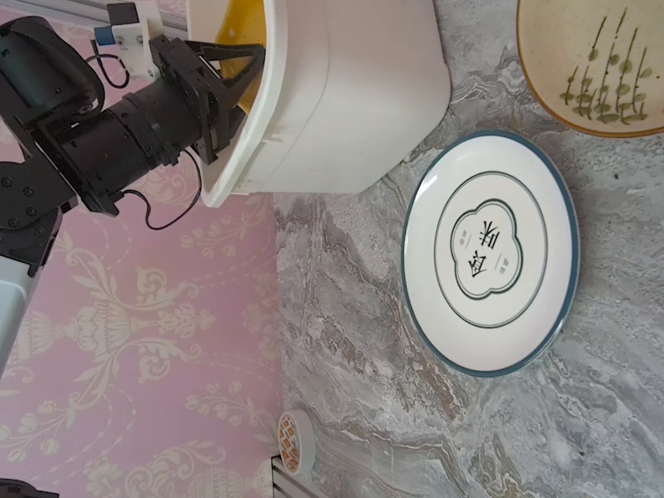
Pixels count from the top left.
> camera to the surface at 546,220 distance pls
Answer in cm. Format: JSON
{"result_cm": 30.2}
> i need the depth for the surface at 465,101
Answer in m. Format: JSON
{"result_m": 0.386}
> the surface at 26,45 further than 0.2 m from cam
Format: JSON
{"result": true}
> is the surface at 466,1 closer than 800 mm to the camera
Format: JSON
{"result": true}
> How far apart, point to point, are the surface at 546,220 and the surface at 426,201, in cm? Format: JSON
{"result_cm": 12.2}
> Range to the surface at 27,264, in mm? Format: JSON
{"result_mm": 330}
